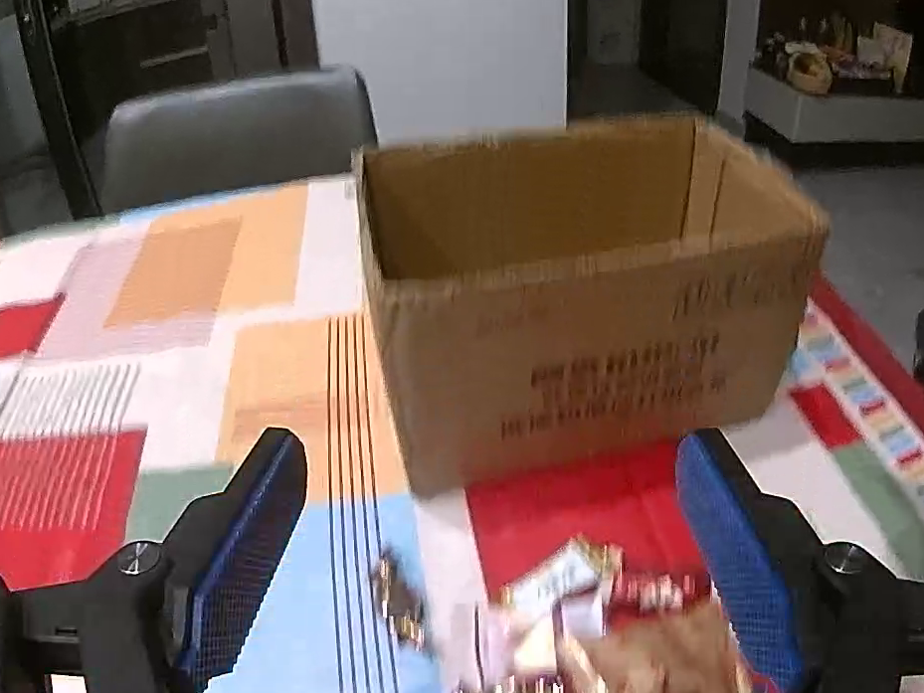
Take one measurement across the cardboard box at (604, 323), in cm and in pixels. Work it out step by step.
True size: about 20.0 cm
Opposite edges: (580, 124), (620, 447)
Size in the image = sqrt((620 - 580)^2 + (447 - 124)^2) = 325 px
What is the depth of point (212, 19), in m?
1.42
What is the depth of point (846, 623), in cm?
6.1
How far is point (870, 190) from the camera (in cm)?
219.5
